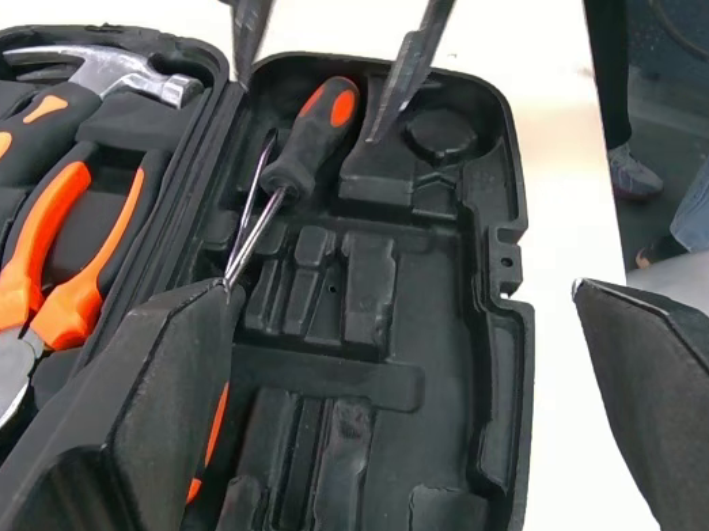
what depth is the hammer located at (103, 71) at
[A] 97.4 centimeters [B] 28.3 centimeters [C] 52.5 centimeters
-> B
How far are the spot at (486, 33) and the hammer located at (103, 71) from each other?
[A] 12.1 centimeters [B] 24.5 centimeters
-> B
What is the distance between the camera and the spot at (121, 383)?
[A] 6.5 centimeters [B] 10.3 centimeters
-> A
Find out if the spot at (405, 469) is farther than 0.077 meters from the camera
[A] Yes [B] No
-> A
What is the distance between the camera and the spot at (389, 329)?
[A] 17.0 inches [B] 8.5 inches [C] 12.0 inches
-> B
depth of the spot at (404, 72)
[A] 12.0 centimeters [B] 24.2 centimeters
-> B
